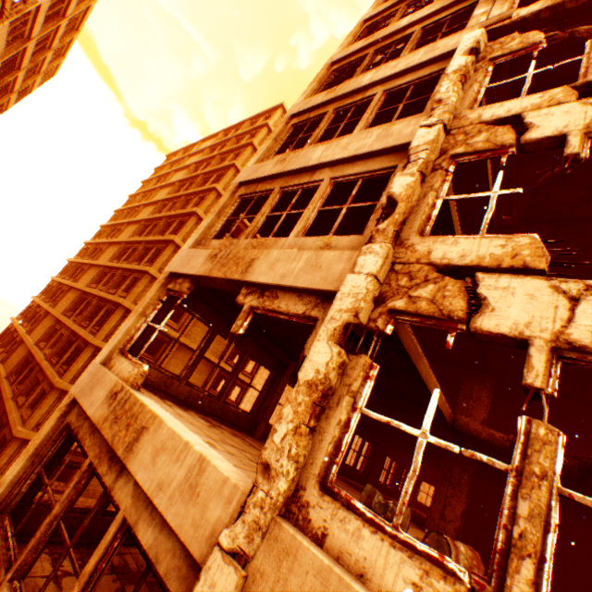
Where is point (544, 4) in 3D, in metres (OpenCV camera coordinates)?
(4.57, -5.36, 5.44)

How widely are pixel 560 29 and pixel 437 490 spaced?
15.3 metres

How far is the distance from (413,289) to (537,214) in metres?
7.71

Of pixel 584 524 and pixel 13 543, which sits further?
pixel 584 524

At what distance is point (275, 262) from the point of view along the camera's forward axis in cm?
478

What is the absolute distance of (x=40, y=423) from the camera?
18234mm

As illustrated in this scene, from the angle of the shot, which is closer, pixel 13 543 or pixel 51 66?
pixel 13 543

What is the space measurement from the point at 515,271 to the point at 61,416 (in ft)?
24.3

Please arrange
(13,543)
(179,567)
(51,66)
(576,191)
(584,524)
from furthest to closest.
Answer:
(51,66), (584,524), (576,191), (13,543), (179,567)

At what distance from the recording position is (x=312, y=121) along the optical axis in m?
8.24

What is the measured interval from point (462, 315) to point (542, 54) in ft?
29.2

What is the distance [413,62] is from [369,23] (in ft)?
21.3

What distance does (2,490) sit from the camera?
16.4 ft

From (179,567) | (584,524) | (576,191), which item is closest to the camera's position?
(179,567)

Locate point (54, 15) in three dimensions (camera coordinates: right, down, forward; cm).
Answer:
(-1610, -1869, 1970)

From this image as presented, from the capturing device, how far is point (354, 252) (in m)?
3.95

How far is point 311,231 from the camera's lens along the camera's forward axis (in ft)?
28.3

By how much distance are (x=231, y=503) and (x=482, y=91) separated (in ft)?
22.7

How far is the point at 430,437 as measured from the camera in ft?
8.13

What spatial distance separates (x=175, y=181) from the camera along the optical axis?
3328 centimetres

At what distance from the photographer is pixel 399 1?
10.2 m

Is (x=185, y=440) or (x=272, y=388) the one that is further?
(x=272, y=388)

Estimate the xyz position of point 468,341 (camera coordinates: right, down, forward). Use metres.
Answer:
(5.69, 1.51, 9.76)
